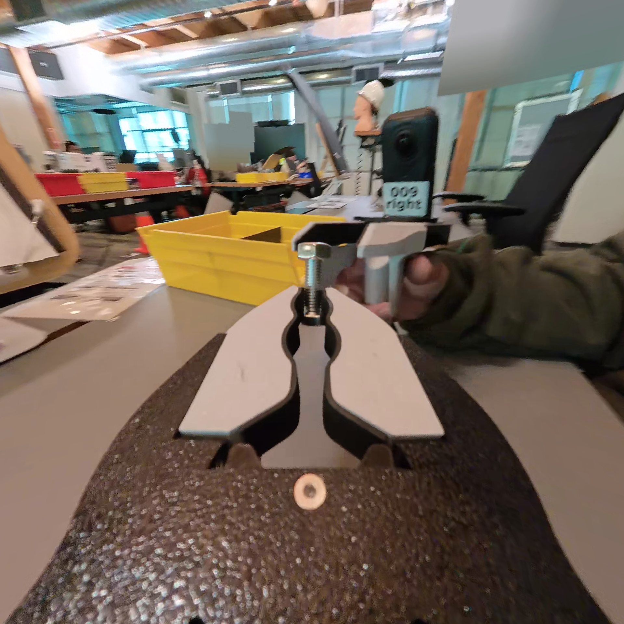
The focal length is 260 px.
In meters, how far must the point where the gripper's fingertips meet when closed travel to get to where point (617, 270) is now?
0.321

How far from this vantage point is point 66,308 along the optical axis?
0.402m

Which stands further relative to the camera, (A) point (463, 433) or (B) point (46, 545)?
(B) point (46, 545)

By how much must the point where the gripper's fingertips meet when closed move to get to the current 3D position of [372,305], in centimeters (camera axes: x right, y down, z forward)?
(5.2, 0.5, 8.0)

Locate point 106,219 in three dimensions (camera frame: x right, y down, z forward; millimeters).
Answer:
(-3230, -1450, 4120)

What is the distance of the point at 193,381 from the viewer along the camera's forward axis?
0.076 metres

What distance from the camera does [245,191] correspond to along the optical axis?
3374 millimetres

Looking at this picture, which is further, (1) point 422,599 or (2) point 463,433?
(2) point 463,433

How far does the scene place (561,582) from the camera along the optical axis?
42mm

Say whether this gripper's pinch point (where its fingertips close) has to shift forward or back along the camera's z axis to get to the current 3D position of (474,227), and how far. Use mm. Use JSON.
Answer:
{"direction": "forward", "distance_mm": 1956}

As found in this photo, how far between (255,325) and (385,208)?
21.7 centimetres

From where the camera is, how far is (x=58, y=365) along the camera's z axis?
0.927 feet

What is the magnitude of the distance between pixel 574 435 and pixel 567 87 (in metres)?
6.475

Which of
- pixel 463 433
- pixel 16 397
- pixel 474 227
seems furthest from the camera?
pixel 474 227

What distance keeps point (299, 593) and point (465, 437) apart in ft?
0.153

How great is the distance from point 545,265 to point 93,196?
6.362 ft

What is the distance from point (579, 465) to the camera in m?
0.179

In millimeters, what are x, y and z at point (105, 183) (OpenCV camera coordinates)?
(-1245, -773, 1578)

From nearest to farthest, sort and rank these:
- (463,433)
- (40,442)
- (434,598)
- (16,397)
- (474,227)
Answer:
(434,598) < (463,433) < (40,442) < (16,397) < (474,227)

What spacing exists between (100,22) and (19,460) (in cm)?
574.7

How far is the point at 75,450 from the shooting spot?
0.196 metres

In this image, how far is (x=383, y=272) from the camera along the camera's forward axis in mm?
206

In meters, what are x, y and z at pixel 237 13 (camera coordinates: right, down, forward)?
(-1.122, -4.469, 3.919)

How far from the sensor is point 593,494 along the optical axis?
0.535ft

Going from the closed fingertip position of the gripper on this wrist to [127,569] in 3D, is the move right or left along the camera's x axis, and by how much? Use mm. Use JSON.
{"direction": "left", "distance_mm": 28}

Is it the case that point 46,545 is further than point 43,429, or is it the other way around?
point 43,429

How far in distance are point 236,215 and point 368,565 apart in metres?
0.616
